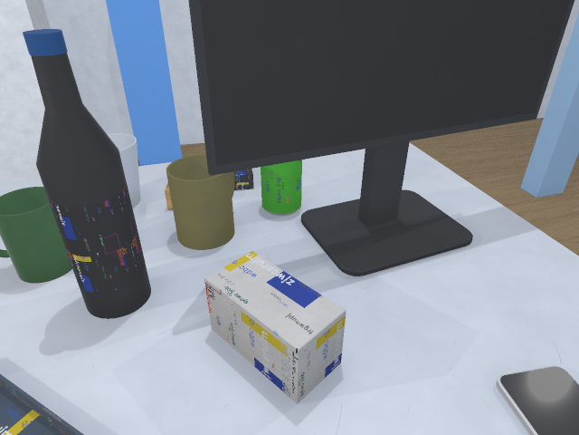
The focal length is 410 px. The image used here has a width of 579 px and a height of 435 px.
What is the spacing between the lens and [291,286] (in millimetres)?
415

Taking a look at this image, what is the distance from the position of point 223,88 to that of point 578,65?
2140 mm

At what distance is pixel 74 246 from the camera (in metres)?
0.427

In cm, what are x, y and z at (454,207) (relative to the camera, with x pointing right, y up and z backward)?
(27.6, 1.6, -69.4)

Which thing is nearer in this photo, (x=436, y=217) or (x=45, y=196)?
(x=45, y=196)

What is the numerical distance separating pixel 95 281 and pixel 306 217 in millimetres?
318

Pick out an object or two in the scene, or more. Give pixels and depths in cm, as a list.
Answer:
- monitor (367,98): 50.6 cm
- mug (201,203): 55.3 cm
- box (276,323): 37.4 cm
- bottle (86,188): 39.4 cm

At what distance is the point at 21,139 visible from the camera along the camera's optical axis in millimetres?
2112

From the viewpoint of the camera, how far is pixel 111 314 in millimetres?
477

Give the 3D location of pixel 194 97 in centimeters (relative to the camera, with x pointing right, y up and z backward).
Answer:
(-63.9, 80.3, -277.5)

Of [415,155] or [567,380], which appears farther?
[415,155]

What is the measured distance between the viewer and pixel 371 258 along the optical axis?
56.0 centimetres

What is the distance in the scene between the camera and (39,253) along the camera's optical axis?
0.513 metres

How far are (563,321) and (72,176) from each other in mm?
548

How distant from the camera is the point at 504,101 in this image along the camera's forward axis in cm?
59.8

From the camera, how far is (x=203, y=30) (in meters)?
0.397

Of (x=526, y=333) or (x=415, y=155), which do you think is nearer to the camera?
(x=526, y=333)

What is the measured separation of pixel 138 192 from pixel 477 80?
0.546 meters
